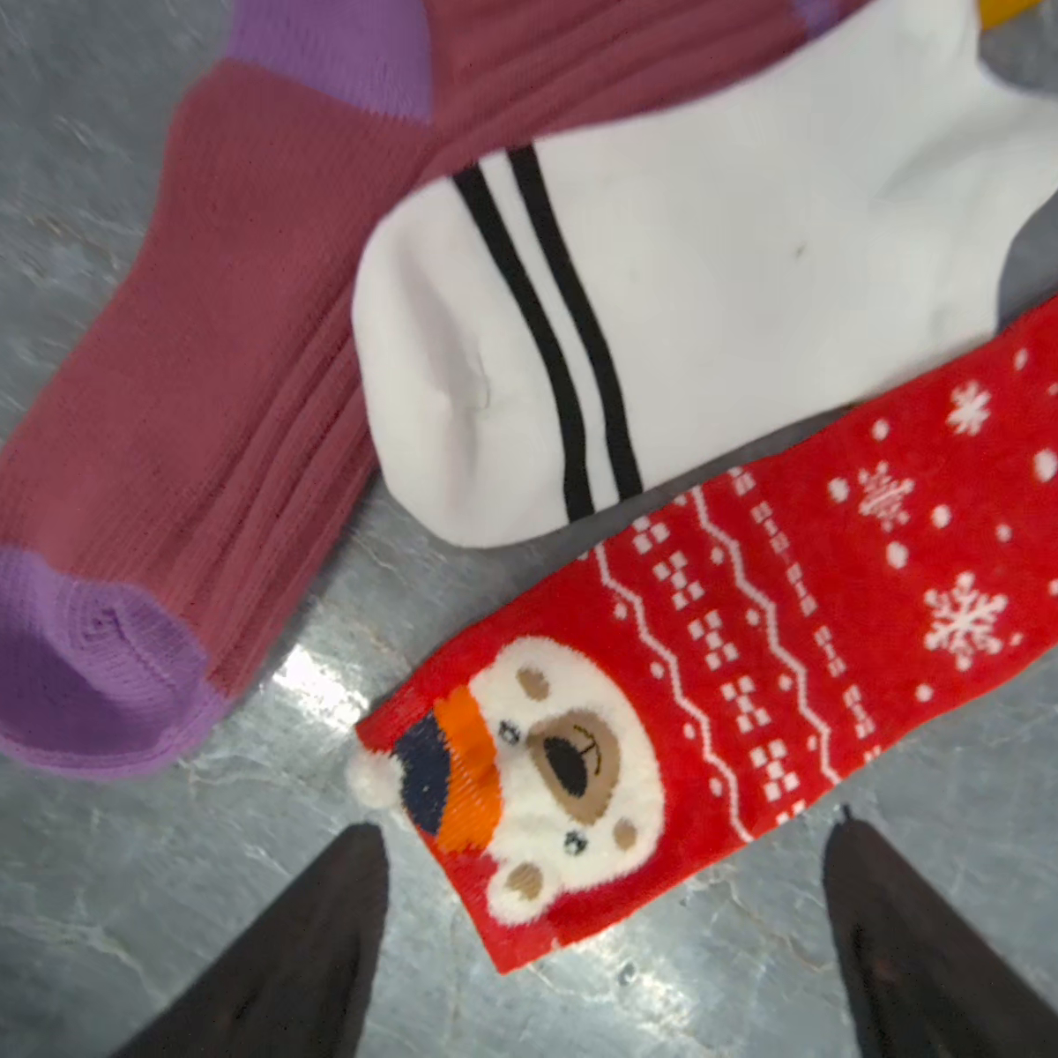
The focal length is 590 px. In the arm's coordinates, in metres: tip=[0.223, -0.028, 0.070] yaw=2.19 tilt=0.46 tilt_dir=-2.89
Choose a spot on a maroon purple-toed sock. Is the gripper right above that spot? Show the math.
Maroon purple-toed sock: at (216, 384)
Where the gripper would land: (556, 734)
Error right in the image ≈ -0.075 m
Error up in the image ≈ 0.078 m
Image right, in the arm's axes = (cos(yaw), sin(yaw)) = (cos(2.19), sin(2.19)) = (-0.580, 0.814)
Image up, in the arm's axes = (-sin(yaw), cos(yaw)) = (-0.814, -0.580)
Move = error right * image right + error up * image up = -0.075 * (-0.580, 0.814) + 0.078 * (-0.814, -0.580) = (-0.020, -0.106) m
New position = tip + move = (0.223, -0.028) + (-0.020, -0.106) = (0.203, -0.134) m
Distance to move = sqrt((-0.020)^2 + (-0.106)^2) = 0.108 m
Lined up (within 0.02 m)? 0.108 >= 0.02, so no
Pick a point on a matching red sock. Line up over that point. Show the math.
Matching red sock: at (839, 586)
Where the gripper would land: (556, 734)
Error right in the image ≈ 0.073 m
Error up in the image ≈ 0.032 m
Image right, in the arm's axes = (cos(yaw), sin(yaw)) = (cos(2.19), sin(2.19)) = (-0.580, 0.814)
Image up, in the arm's axes = (-sin(yaw), cos(yaw)) = (-0.814, -0.580)
Move = error right * image right + error up * image up = 0.073 * (-0.580, 0.814) + 0.032 * (-0.814, -0.580) = (-0.068, 0.041) m
New position = tip + move = (0.223, -0.028) + (-0.068, 0.041) = (0.155, 0.013) m
Distance to move = sqrt((-0.068)^2 + 0.041^2) = 0.079 m
Lined up before moving (within 0.02 m)? 0.079 >= 0.02, so no
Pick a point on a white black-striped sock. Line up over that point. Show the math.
White black-striped sock: at (655, 303)
Where the gripper would land: (556, 734)
Error right in the image ≈ 0.026 m
Error up in the image ≈ 0.099 m
Image right, in the arm's axes = (cos(yaw), sin(yaw)) = (cos(2.19), sin(2.19)) = (-0.580, 0.814)
Image up, in the arm's axes = (-sin(yaw), cos(yaw)) = (-0.814, -0.580)
Move = error right * image right + error up * image up = 0.026 * (-0.580, 0.814) + 0.099 * (-0.814, -0.580) = (-0.096, -0.036) m
New position = tip + move = (0.223, -0.028) + (-0.096, -0.036) = (0.127, -0.064) m
Distance to move = sqrt((-0.096)^2 + (-0.036)^2) = 0.103 m
Lined up before moving (within 0.02 m)? 0.103 >= 0.02, so no
